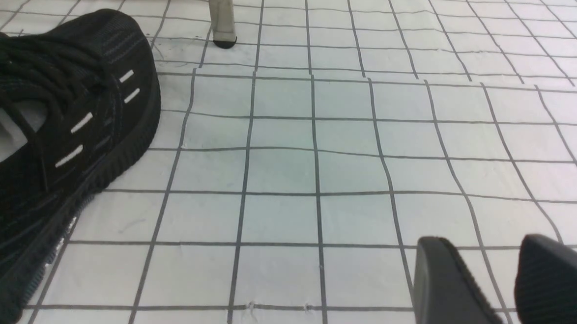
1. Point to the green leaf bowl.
Not in the image
2. Is the surface at (72, 247) nearer the camera than the surface at (562, 23), or is it the reverse?
surface at (72, 247)
3. Compare the depth of the shelf leg and the surface at (207, 264); which is closer to the camera?
surface at (207, 264)
